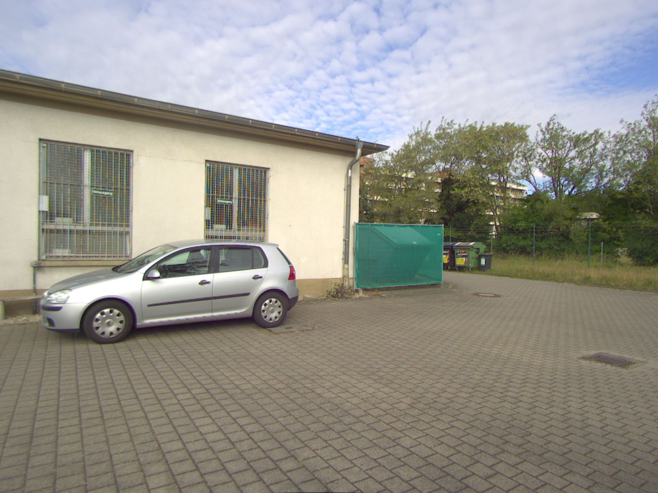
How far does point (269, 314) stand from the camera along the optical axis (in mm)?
7128

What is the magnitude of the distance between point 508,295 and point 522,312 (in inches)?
99.2

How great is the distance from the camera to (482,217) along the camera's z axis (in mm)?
42080

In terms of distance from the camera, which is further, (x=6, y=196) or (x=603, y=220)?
(x=603, y=220)

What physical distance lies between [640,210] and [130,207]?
32279 mm

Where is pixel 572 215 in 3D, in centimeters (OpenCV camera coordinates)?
(2014, -245, 3385)

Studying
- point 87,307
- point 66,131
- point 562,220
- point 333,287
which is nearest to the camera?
point 87,307

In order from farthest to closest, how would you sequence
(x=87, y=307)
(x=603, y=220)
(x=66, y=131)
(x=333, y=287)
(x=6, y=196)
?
(x=603, y=220), (x=333, y=287), (x=66, y=131), (x=6, y=196), (x=87, y=307)

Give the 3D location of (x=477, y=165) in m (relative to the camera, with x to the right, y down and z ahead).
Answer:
(14.17, -7.43, 38.95)

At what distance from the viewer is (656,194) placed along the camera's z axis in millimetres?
28732

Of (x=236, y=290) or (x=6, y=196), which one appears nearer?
(x=236, y=290)

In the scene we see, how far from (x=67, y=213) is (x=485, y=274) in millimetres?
15512

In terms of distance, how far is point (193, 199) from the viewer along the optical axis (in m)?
9.15

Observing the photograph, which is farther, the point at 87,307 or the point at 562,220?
the point at 562,220

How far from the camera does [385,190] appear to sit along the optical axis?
48149mm

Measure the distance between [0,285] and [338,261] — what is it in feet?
24.6

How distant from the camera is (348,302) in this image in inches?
385

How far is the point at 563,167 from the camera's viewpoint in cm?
3648

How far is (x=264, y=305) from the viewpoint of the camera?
7131 mm

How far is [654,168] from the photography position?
104 ft

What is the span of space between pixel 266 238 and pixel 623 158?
30.2m

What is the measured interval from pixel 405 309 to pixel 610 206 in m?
31.7

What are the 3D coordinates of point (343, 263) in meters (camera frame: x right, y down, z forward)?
(0.40, 0.47, 11.43)
